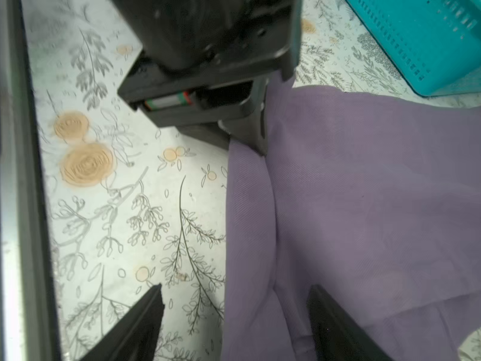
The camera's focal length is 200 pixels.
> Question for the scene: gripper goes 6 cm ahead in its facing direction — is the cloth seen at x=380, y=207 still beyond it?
yes
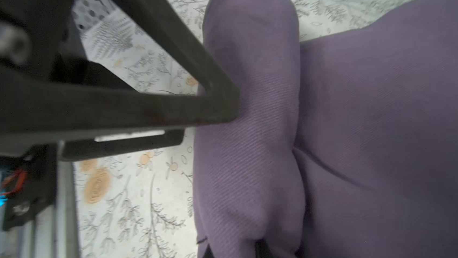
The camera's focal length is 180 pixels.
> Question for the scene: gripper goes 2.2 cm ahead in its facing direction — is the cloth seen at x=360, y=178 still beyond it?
yes
